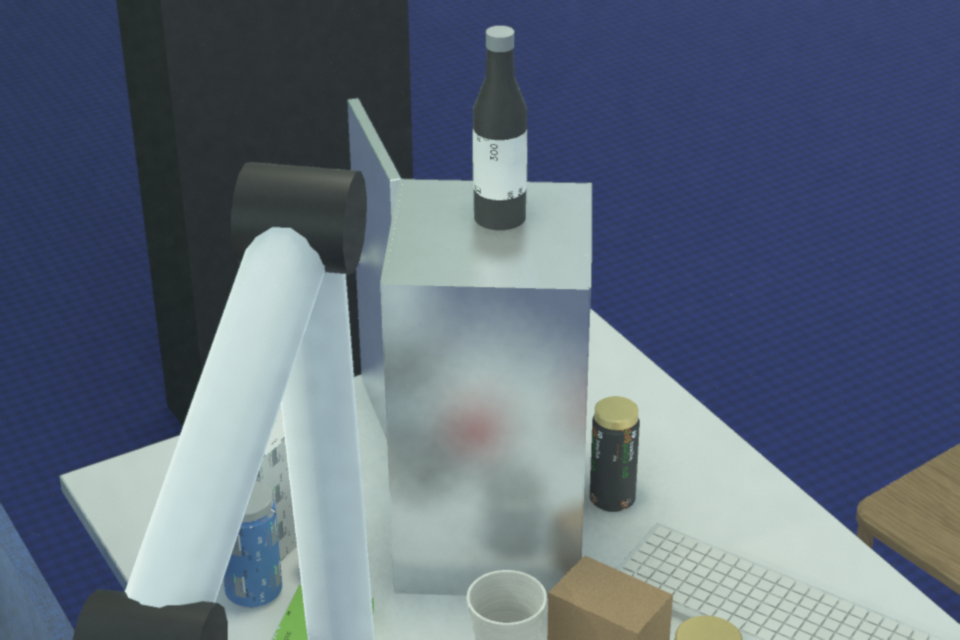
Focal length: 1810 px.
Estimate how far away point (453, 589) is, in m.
2.20
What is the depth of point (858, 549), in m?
2.27
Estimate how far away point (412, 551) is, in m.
2.17
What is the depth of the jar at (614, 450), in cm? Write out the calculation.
Real size ≈ 15.4 cm
Edges: (611, 511), (617, 396)
Size in pixels = √((617 - 611)² + (511 - 396)²) = 115 px
Depth = focal length × real size / size in pixels = 1810 × 15.4 / 115 = 242.4 cm
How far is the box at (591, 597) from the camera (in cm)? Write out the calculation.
Real size ≈ 14.3 cm
Edges: (548, 597), (672, 597)
Size in pixels = 672 - 548 = 124 px
Depth = focal length × real size / size in pixels = 1810 × 14.3 / 124 = 208.7 cm
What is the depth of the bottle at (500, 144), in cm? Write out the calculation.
Real size ≈ 23.7 cm
Edges: (500, 26), (500, 230)
Size in pixels = 230 - 26 = 204 px
Depth = focal length × real size / size in pixels = 1810 × 23.7 / 204 = 210.3 cm
